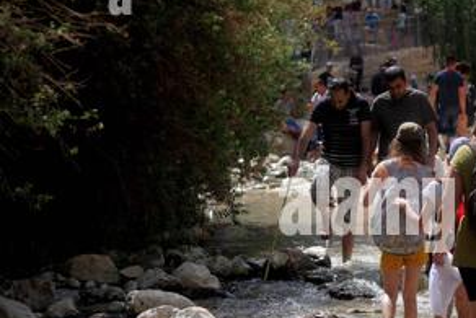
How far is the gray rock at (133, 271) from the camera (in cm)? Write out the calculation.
Edge pixels: (119, 272), (144, 270)
Physical size ≈ 23.8 cm
Size in pixels = √((144 − 119)² + (272 − 270)²) = 25 px
Focal length ≈ 1430 px
Depth = focal length × physical size / size in pixels = 1430 × 23.8 / 25 = 1361.4 cm
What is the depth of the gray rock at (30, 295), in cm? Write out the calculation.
Edge pixels: (9, 290), (56, 290)
Physical size ≈ 39.9 cm
Size in pixels = 56 − 9 = 47 px
Depth = focal length × physical size / size in pixels = 1430 × 39.9 / 47 = 1214.0 cm
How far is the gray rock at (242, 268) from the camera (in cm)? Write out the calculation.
Edge pixels: (229, 268), (252, 268)
Physical size ≈ 23.1 cm
Size in pixels = 252 − 229 = 23 px
Depth = focal length × physical size / size in pixels = 1430 × 23.1 / 23 = 1436.2 cm
